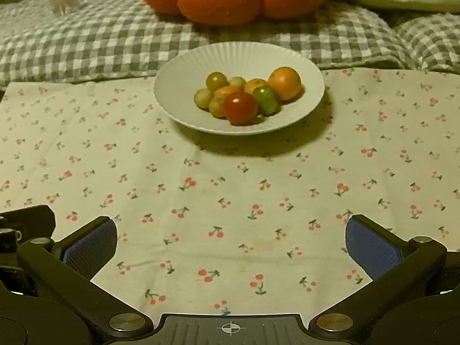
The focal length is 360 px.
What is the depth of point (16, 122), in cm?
47.0
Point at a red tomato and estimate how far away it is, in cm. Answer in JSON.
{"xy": [240, 107], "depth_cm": 37.5}
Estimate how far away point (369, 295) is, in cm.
6.4
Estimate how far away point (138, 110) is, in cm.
45.6
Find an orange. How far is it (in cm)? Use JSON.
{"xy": [284, 84], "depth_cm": 40.5}
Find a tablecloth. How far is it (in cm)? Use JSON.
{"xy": [279, 186], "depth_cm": 33.3}
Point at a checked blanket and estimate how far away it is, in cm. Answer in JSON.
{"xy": [88, 39], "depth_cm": 54.5}
